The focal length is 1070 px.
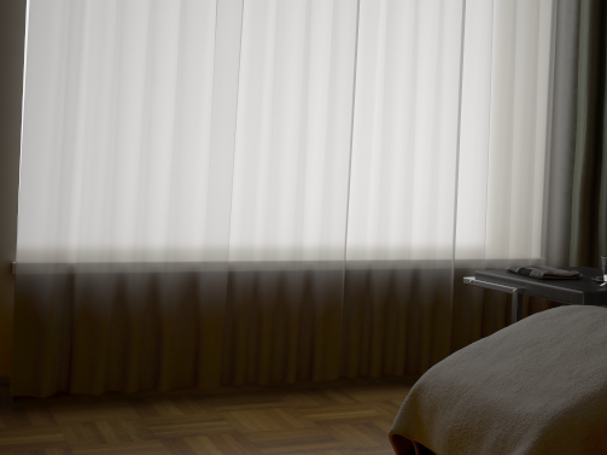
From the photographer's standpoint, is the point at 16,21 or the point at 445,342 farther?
the point at 445,342

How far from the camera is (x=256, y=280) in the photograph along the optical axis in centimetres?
393

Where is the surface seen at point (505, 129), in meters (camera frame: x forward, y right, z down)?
(4.21, 0.81, -0.39)

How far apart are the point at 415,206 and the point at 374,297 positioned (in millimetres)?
384

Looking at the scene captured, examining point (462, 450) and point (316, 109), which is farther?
point (316, 109)

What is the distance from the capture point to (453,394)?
258cm

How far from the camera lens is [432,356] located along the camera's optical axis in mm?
4177

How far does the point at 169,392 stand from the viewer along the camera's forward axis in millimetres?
3944

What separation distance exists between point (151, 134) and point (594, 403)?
198cm

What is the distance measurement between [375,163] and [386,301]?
0.53m

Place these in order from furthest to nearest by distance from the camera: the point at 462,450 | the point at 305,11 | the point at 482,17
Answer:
1. the point at 482,17
2. the point at 305,11
3. the point at 462,450

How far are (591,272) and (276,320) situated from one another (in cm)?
116

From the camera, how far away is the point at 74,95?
3633 millimetres

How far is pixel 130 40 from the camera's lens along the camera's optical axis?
3.69m

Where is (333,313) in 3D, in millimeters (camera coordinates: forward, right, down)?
(4009, 116, 317)

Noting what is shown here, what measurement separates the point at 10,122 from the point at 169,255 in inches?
27.1

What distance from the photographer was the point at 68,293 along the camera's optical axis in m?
3.72

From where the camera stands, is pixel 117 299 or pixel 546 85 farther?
pixel 546 85

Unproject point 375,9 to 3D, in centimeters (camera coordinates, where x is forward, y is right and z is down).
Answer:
(397, 27, -82)

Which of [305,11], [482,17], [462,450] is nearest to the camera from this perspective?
[462,450]

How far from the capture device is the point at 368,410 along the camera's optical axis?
3.74 meters

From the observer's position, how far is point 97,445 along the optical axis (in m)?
3.27

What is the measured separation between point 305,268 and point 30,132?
1.09 m
